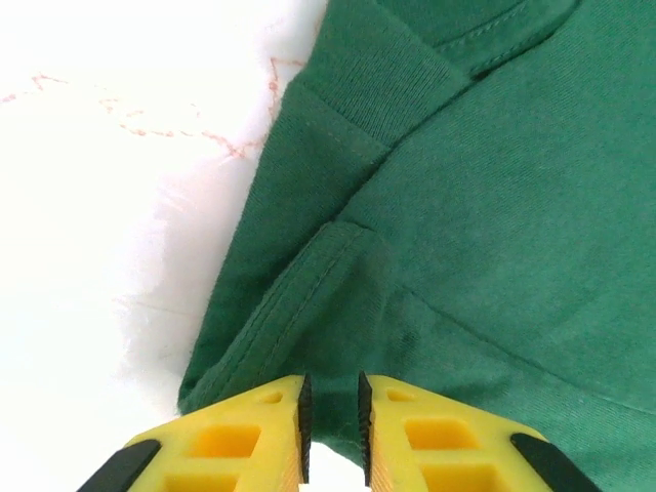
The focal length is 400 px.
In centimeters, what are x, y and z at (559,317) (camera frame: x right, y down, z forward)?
(6.8, 2.1, 11.8)

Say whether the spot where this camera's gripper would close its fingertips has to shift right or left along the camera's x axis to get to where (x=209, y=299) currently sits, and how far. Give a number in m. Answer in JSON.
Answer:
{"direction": "left", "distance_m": 0.032}

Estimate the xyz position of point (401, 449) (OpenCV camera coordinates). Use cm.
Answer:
(1.1, 3.1, 6.0)

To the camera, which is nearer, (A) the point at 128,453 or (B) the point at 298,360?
(A) the point at 128,453

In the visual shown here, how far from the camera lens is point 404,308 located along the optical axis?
0.105 metres

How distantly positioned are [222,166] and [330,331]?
0.161ft

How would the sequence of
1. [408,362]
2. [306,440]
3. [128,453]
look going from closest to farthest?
1. [128,453]
2. [306,440]
3. [408,362]

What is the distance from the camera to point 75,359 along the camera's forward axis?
0.316 feet

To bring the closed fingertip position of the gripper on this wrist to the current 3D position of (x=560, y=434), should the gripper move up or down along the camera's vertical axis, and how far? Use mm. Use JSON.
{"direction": "down", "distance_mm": 24}

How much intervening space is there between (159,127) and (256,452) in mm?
75

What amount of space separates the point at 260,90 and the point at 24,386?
91mm

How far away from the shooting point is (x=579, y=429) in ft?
0.409

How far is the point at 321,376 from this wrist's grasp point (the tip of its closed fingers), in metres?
0.011

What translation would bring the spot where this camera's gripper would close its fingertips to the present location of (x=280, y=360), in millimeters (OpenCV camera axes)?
(-13, -8, 2)

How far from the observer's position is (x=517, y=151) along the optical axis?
10.5cm

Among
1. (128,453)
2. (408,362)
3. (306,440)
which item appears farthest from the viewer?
(408,362)

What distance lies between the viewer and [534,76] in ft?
0.341

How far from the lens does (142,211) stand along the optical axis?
96 millimetres

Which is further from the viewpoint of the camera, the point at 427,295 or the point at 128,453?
the point at 427,295

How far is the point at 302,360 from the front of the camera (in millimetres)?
101

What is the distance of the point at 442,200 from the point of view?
103 mm

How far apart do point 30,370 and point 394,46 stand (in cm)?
11.5

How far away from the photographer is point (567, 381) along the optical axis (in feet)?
0.394

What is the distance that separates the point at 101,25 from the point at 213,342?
0.255ft

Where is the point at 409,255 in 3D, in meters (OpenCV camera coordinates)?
(0.021, 0.003, 0.103)

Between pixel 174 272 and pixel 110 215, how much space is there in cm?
2.0
